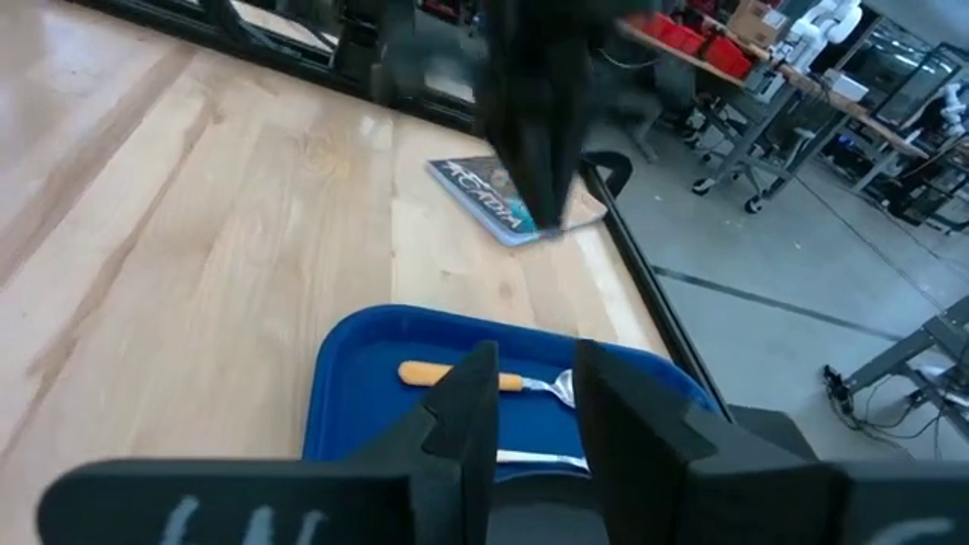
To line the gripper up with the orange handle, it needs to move 5.8 cm to the left.
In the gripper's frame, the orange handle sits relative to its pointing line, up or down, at 13.7 cm down.
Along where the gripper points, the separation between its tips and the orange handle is 21.4 cm.
